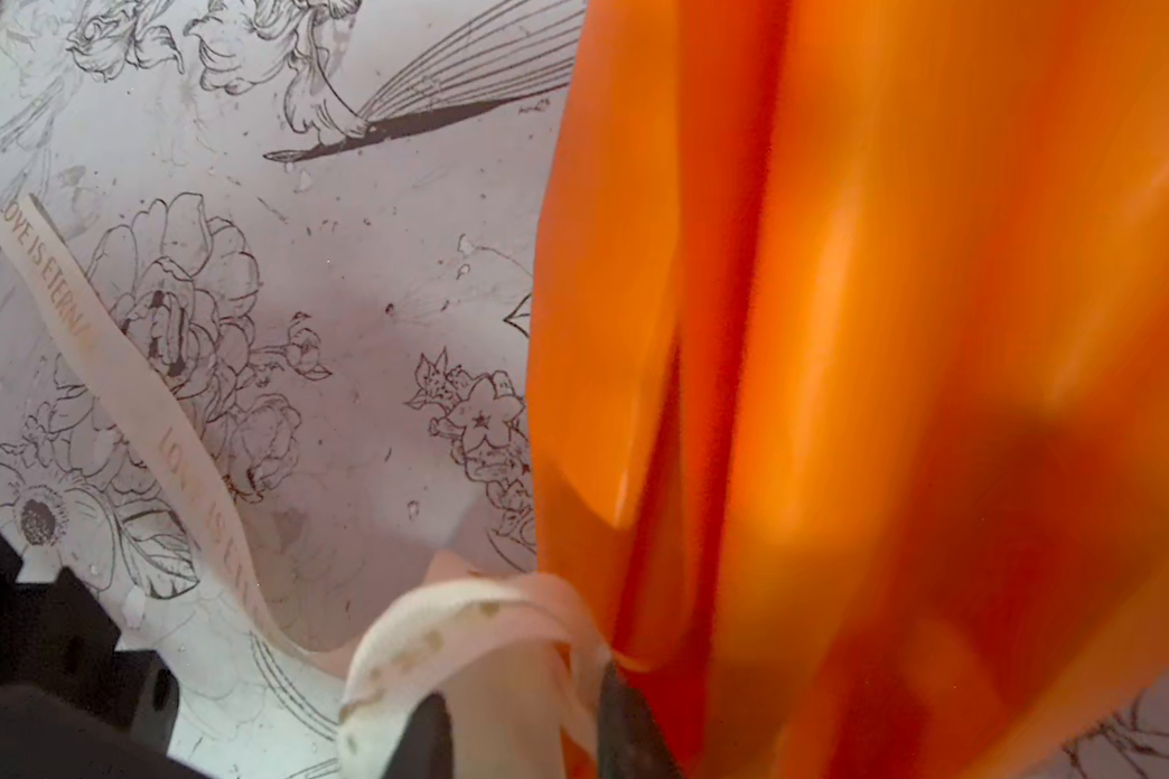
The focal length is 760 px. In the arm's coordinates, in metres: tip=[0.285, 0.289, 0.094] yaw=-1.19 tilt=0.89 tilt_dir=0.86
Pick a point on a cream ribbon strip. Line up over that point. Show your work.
Cream ribbon strip: pixel (486, 640)
Going straight down, the gripper lands at: (536, 726)
Error right in the image ≈ -0.004 m
Error up in the image ≈ 0.010 m
Image right, in the arm's axes = (cos(yaw), sin(yaw)) = (cos(-1.19), sin(-1.19)) = (0.372, -0.928)
Image up, in the arm's axes = (-sin(yaw), cos(yaw)) = (0.928, 0.372)
Move = error right × image right + error up × image up = -0.004 × (0.372, -0.928) + 0.010 × (0.928, 0.372) = (0.008, 0.007) m
Target = tip + move = (0.285, 0.289) + (0.008, 0.007) = (0.293, 0.296) m
Distance to move = √(0.008² + 0.007²) = 0.011 m
Lined up to begin with (within 0.02 m)? 0.011 < 0.02, so yes
